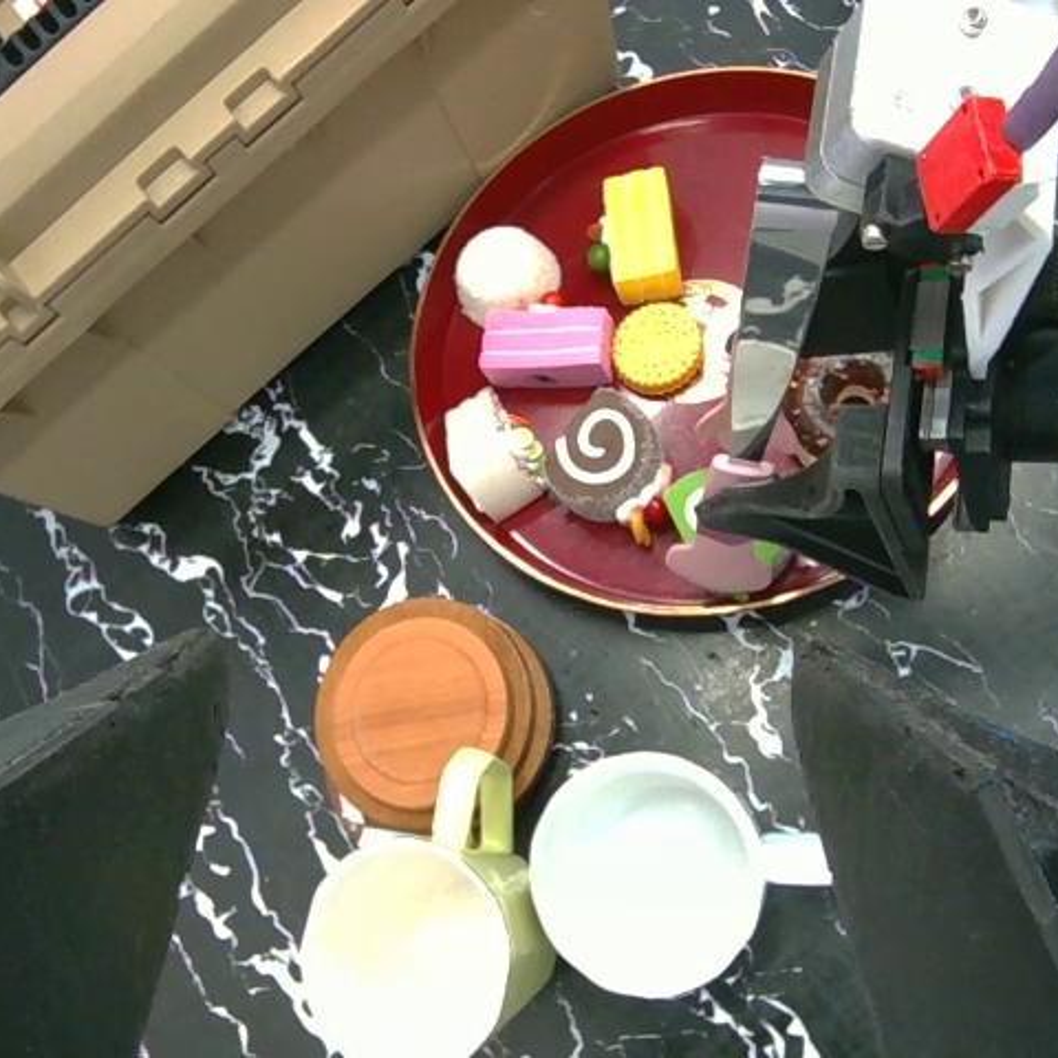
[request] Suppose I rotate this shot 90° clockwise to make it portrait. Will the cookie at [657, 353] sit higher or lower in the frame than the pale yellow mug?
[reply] lower
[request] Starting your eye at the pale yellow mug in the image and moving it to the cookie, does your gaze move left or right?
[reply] right
